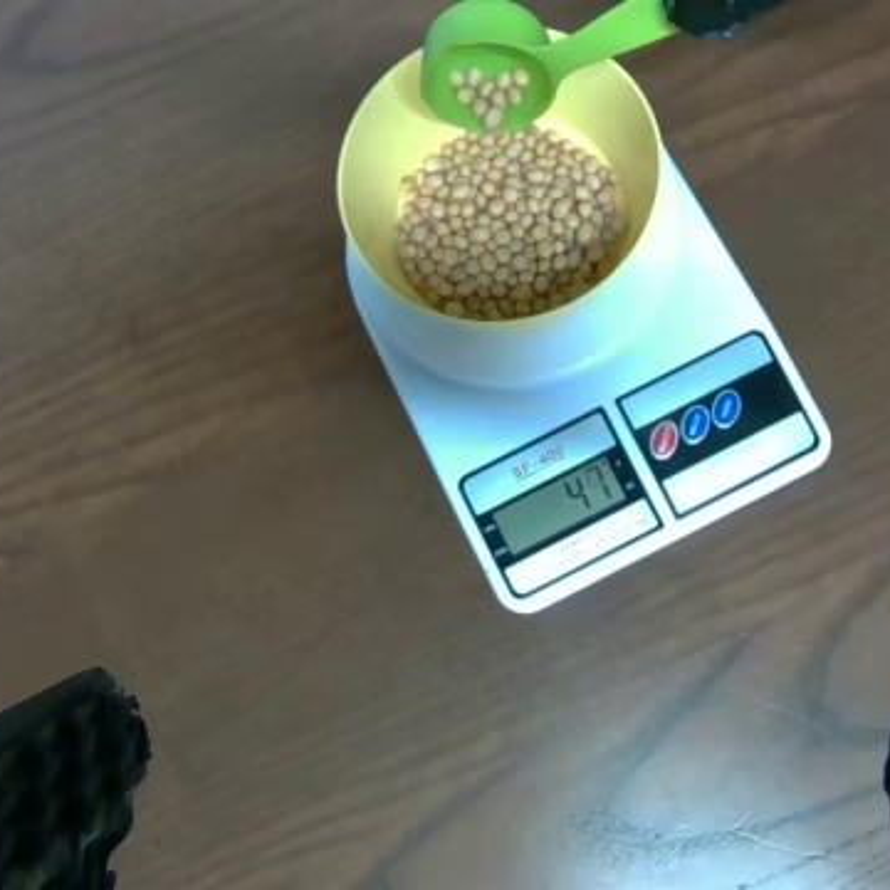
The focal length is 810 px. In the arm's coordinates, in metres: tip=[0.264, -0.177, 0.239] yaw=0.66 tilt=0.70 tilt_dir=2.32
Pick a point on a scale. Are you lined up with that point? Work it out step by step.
Scale: pixel (597, 461)
Where the gripper would land if lowered straight down: (565, 665)
Offset right in the picture ≈ 0.014 m
Offset up in the picture ≈ 0.082 m
Picture right, in the arm's axes = (cos(yaw), sin(yaw)) = (cos(0.66), sin(0.66)) = (0.790, 0.613)
Picture up, in the arm's axes = (-sin(yaw), cos(yaw)) = (-0.613, 0.790)
Move = offset right * picture right + offset up * picture up = 0.014 * (0.790, 0.613) + 0.082 * (-0.613, 0.790) = (-0.039, 0.073) m
New position = tip + move = (0.264, -0.177) + (-0.039, 0.073) = (0.225, -0.104) m
Length of the move = sqrt((-0.039)^2 + 0.073^2) = 0.083 m
Lined up (within 0.02 m)? 0.083 >= 0.02, so no
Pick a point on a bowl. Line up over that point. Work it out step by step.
Bowl: pixel (530, 349)
Where the gripper would land if lowered straight down: (565, 665)
Offset right in the picture ≈ -0.011 m
Offset up in the picture ≈ 0.118 m
Picture right, in the arm's axes = (cos(yaw), sin(yaw)) = (cos(0.66), sin(0.66)) = (0.790, 0.613)
Picture up, in the arm's axes = (-sin(yaw), cos(yaw)) = (-0.613, 0.790)
Move = offset right * picture right + offset up * picture up = -0.011 * (0.790, 0.613) + 0.118 * (-0.613, 0.790) = (-0.081, 0.086) m
New position = tip + move = (0.264, -0.177) + (-0.081, 0.086) = (0.183, -0.091) m
Length of the move = sqrt((-0.081)^2 + 0.086^2) = 0.118 m
Lined up to begin with (within 0.02 m)? 0.118 >= 0.02, so no
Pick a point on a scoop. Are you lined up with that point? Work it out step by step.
Scoop: pixel (463, 48)
Where the gripper would land if lowered straight down: (565, 665)
Offset right in the picture ≈ -0.029 m
Offset up in the picture ≈ 0.193 m
Picture right, in the arm's axes = (cos(yaw), sin(yaw)) = (cos(0.66), sin(0.66)) = (0.790, 0.613)
Picture up, in the arm's axes = (-sin(yaw), cos(yaw)) = (-0.613, 0.790)
Move = offset right * picture right + offset up * picture up = -0.029 * (0.790, 0.613) + 0.193 * (-0.613, 0.790) = (-0.141, 0.135) m
New position = tip + move = (0.264, -0.177) + (-0.141, 0.135) = (0.123, -0.042) m
Length of the move = sqrt((-0.141)^2 + 0.135^2) = 0.195 m
Lined up (within 0.02 m)? 0.195 >= 0.02, so no
